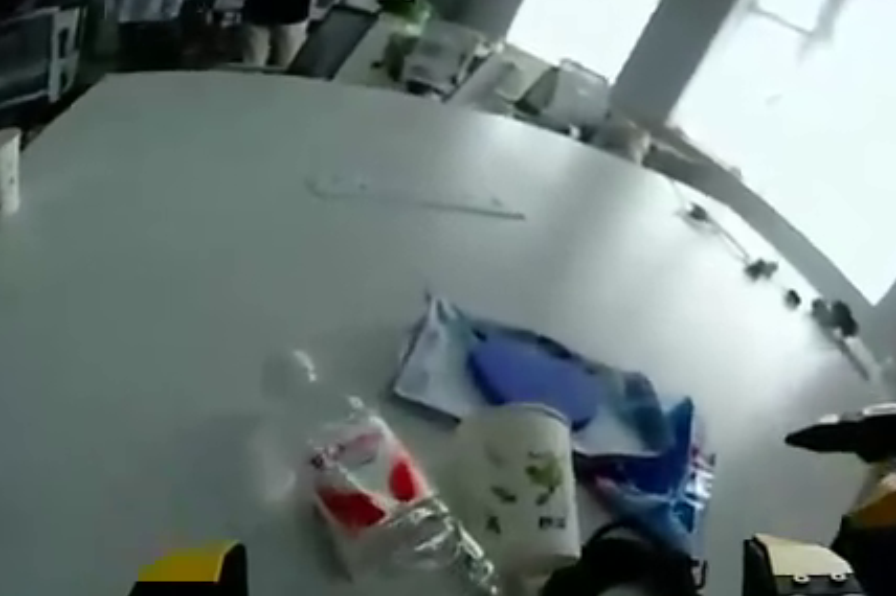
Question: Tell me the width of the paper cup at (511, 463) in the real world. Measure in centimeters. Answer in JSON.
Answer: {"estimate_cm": 6.0}

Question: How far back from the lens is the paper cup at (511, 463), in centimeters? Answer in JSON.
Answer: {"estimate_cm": 22.1}

